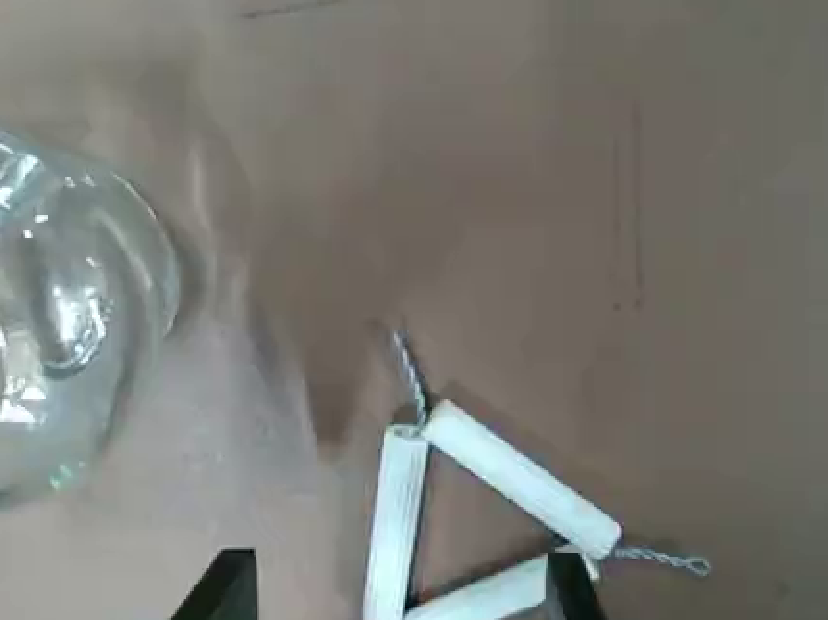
> What's the vertical misalignment between the gripper heading and the white triangle seen at (519,480), seen in the wrist cam?
Up by 1.2 cm
> Check: the white triangle seen at (519,480) lies to the left of the end effector? Answer yes or no.
No
> How much does the wrist need to advance for the fingertips to be even with the white triangle seen at (519,480)?
3.1 cm
